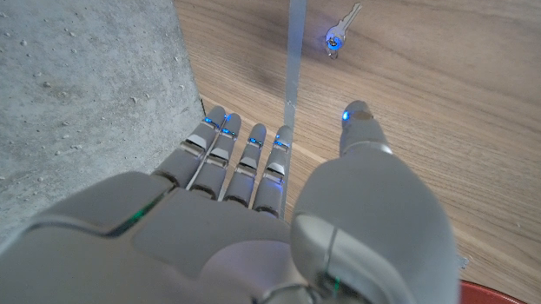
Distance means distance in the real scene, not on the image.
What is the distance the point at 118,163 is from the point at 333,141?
0.36m

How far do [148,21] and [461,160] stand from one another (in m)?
0.42

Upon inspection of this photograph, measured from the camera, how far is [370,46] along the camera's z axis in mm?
178

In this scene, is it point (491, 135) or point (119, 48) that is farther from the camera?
point (119, 48)

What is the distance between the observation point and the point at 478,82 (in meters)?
0.15

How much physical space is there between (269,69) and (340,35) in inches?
3.94

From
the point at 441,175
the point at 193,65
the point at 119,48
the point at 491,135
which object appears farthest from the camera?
the point at 193,65

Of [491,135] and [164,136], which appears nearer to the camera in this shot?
[491,135]

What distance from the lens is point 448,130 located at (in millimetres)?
178

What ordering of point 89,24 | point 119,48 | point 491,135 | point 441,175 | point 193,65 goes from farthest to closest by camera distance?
point 193,65
point 119,48
point 89,24
point 441,175
point 491,135

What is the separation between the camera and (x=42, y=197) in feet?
0.87

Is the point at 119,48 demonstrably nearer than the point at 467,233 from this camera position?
No

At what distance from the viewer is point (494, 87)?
0.15m

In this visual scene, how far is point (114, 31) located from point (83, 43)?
0.04 m

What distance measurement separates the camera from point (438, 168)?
202 mm

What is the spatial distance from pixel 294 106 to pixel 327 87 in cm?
5.6

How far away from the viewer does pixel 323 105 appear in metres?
0.24

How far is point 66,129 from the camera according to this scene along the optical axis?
259 millimetres

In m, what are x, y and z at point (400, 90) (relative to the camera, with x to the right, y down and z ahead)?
(0.123, -0.053, 0.183)

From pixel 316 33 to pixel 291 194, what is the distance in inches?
11.28

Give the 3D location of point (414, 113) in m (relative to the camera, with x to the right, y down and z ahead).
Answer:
(0.139, -0.034, 0.187)

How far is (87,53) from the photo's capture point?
24.5 cm

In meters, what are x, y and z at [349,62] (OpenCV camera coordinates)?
(0.080, -0.084, 0.196)
